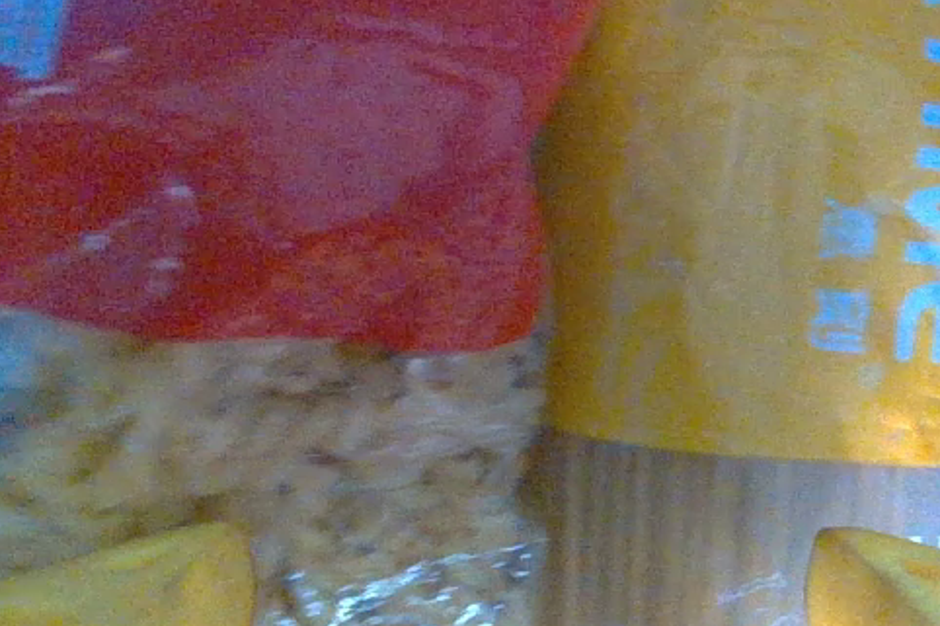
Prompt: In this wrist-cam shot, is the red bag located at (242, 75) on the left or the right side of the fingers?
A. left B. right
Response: A

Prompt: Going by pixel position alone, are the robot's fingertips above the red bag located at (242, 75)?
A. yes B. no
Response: B

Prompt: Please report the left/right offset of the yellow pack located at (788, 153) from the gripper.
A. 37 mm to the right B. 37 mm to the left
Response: A

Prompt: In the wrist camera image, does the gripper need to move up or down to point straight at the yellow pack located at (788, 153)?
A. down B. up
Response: B

